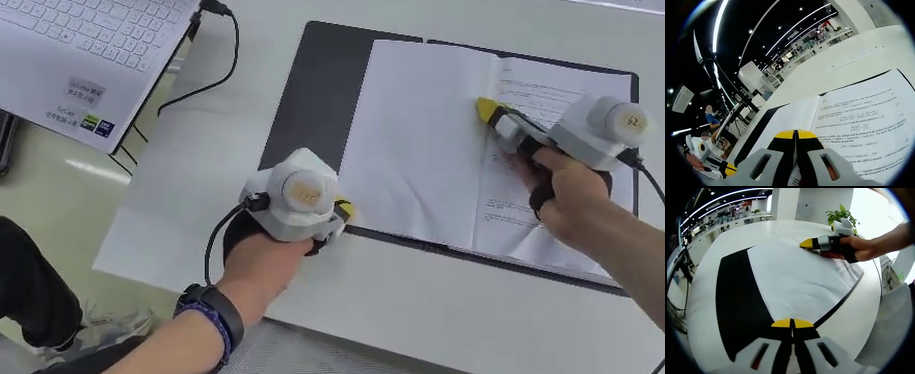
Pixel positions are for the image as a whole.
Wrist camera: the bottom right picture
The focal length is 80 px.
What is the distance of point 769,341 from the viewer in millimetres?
55

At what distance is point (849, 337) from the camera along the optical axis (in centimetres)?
9.9

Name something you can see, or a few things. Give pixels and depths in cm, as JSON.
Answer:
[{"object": "blank page", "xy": [795, 281], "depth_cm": 17.1}]

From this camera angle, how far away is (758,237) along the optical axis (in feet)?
1.12

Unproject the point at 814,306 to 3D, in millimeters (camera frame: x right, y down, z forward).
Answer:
(40, 45, 137)

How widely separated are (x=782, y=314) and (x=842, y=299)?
0.425 feet

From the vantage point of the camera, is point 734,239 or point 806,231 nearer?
point 734,239

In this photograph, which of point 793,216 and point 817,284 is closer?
point 817,284

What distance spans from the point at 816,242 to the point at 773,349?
248 millimetres

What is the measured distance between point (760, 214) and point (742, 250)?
5326mm

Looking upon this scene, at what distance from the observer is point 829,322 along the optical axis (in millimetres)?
123

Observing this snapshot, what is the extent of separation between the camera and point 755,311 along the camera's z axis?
123 millimetres

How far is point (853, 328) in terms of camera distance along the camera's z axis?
0.11 meters

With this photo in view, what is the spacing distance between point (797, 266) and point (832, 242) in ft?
0.40

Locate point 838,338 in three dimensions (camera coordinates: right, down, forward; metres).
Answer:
(0.083, 0.104, 0.101)

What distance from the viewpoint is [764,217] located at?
12.448ft

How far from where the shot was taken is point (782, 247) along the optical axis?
0.26 metres
